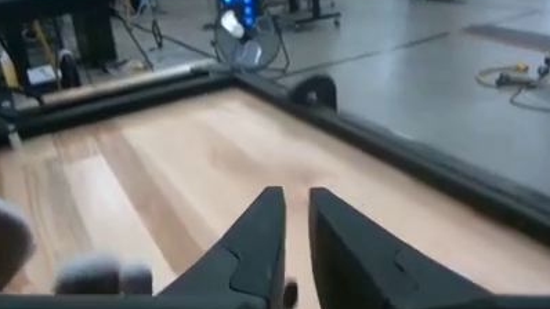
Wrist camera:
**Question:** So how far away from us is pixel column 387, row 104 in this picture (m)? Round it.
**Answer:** About 2.86 metres from the camera.

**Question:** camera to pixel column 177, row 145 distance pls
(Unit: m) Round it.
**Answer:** It's about 0.51 metres away.

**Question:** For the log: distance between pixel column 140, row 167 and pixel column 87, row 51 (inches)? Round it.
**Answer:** Close to 137 inches.

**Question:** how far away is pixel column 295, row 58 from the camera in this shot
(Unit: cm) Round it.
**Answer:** 386 centimetres or so.

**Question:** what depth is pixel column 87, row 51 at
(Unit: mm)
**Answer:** It's 3532 millimetres away.

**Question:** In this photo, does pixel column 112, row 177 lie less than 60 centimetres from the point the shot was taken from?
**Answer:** yes

